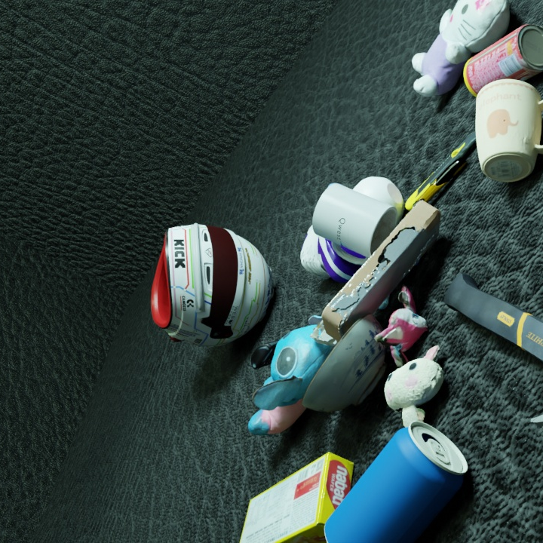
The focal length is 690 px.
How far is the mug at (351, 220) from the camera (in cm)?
103.2
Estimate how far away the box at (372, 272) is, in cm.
93.3
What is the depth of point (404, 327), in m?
0.84
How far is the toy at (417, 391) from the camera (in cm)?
78.2
